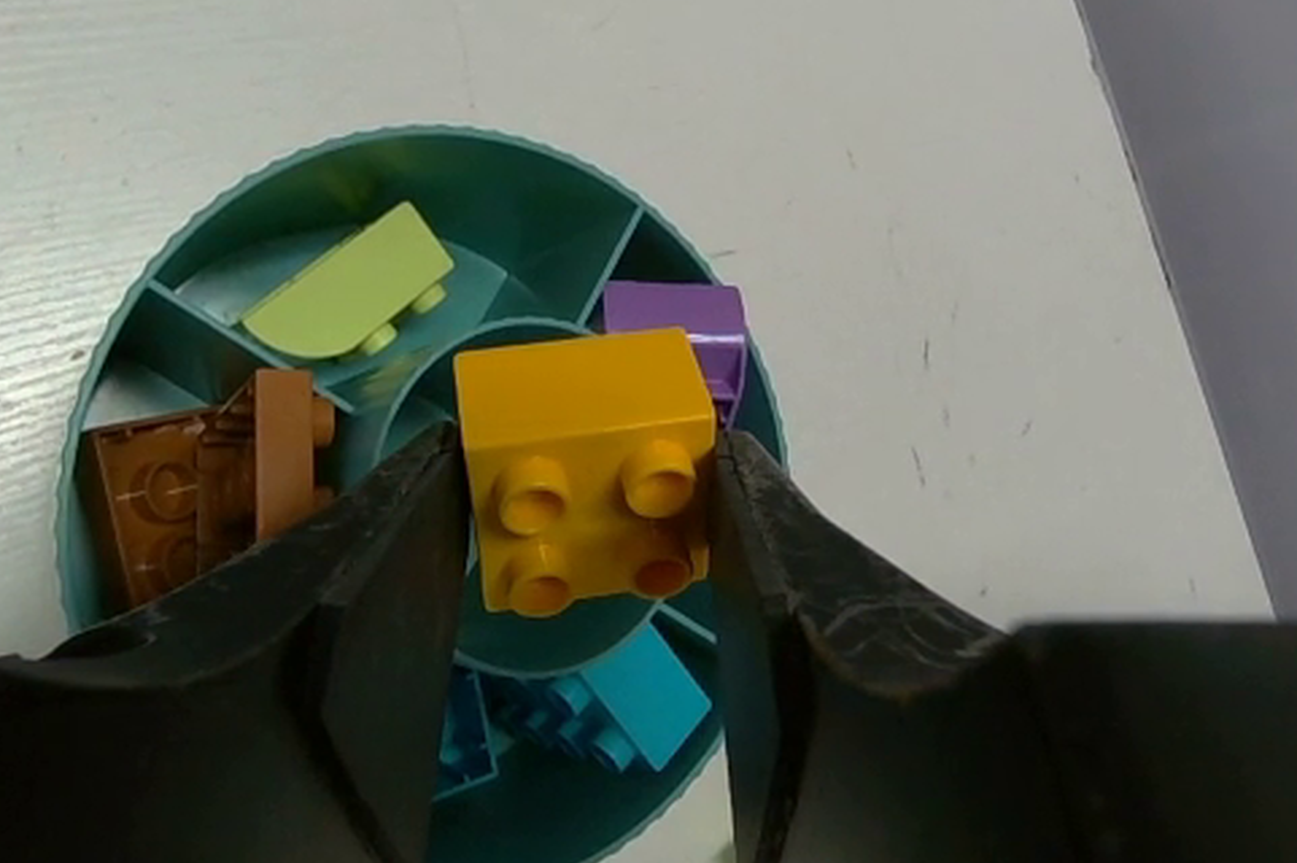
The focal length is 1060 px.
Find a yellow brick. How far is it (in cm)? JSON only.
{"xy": [581, 473], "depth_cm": 13.5}
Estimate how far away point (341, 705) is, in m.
0.082
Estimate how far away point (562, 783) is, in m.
0.228
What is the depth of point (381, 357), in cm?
24.4
